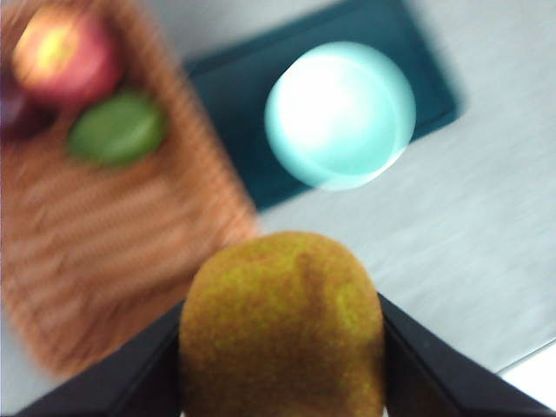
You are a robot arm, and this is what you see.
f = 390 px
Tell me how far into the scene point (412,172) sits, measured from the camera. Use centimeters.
Around 41.1cm.
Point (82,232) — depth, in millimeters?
Around 354mm.
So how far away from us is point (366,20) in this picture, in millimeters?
Around 412mm.
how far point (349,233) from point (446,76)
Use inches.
Around 7.7in.
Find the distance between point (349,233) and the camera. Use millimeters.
Around 397mm.
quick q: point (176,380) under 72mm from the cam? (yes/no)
No.
